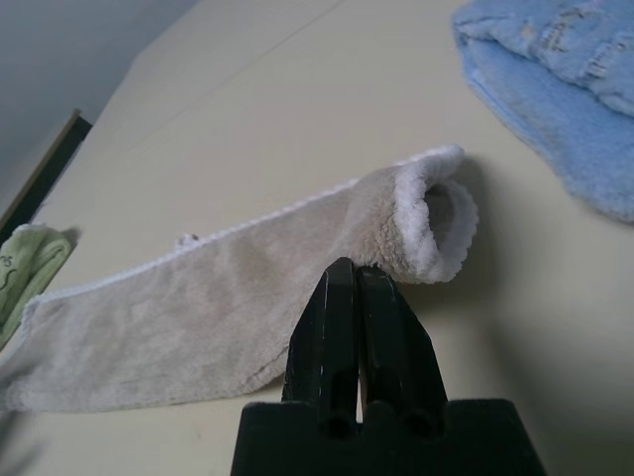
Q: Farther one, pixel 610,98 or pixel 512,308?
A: pixel 512,308
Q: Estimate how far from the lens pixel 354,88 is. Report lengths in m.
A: 0.316
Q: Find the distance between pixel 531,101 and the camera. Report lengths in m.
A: 0.164
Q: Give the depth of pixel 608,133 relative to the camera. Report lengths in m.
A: 0.129
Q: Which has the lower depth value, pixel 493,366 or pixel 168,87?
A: pixel 493,366
